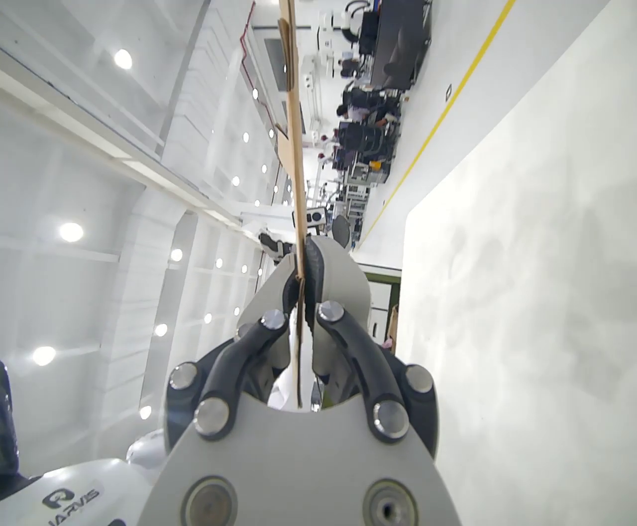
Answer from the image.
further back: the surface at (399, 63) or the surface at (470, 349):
The surface at (399, 63).
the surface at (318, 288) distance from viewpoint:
10 cm.
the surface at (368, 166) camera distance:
390 cm.
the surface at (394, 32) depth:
254 cm.
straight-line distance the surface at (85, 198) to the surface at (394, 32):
451 cm.
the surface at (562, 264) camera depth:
21 cm.
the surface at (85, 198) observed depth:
310 cm.
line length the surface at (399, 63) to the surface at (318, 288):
357 cm.
